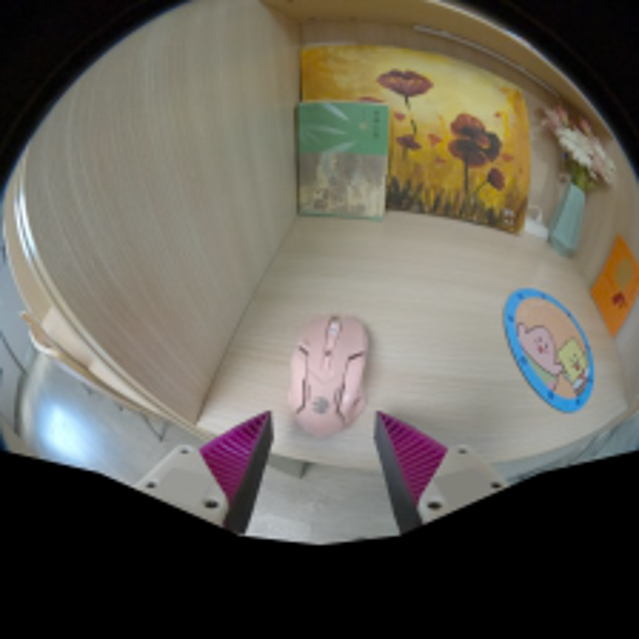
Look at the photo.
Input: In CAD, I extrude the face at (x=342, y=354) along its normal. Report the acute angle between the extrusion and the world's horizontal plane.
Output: 77 degrees.
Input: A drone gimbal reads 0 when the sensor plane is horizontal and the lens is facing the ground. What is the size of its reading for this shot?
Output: 41 degrees.
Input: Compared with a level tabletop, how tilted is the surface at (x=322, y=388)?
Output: 17 degrees.
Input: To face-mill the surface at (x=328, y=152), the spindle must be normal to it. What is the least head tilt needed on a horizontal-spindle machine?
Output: 13 degrees.
